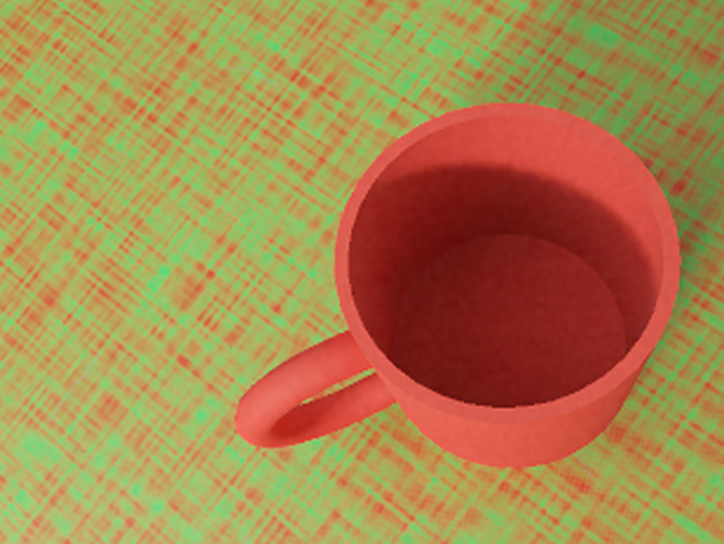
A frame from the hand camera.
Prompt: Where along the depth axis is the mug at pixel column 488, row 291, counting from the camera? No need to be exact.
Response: I'd estimate 0.31 m.

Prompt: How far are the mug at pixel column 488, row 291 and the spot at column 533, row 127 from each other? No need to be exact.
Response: ~0.08 m

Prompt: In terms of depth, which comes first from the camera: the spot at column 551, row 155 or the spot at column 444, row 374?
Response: The spot at column 551, row 155 is closest.

